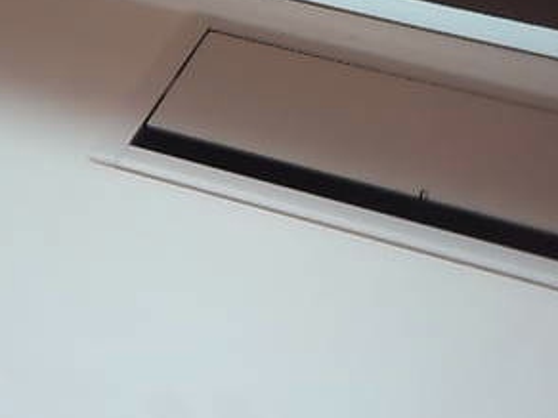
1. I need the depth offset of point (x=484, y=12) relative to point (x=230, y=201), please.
67 millimetres
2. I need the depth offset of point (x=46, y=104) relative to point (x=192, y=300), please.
68 millimetres
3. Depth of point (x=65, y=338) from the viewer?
296 millimetres
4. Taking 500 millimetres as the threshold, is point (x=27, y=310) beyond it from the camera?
no
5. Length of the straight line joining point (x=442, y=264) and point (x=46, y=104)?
184 millimetres
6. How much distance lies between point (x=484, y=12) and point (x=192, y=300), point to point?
208 millimetres
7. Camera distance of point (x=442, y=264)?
331 millimetres
